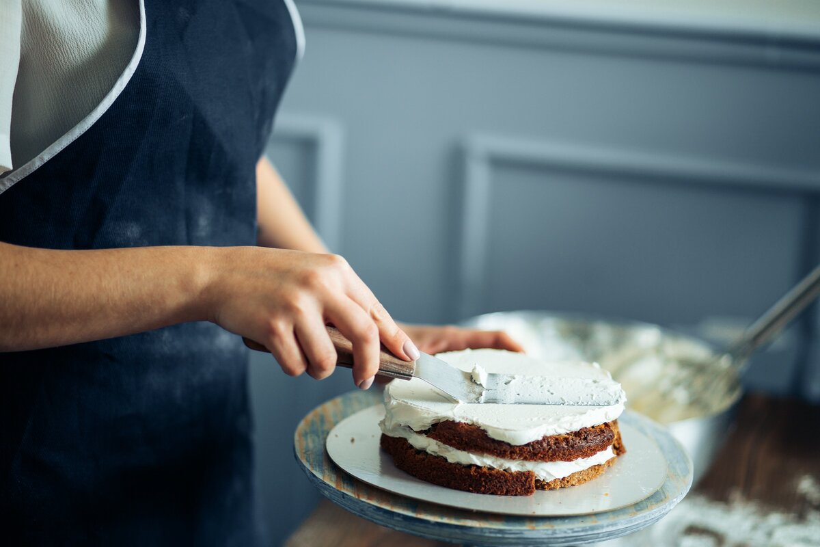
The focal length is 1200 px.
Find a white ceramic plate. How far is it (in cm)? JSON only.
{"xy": [542, 502], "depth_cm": 77.8}
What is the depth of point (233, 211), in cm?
97.7
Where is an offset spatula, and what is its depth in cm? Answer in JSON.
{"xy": [473, 389], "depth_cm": 83.5}
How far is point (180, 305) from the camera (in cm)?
75.9
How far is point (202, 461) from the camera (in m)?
1.00
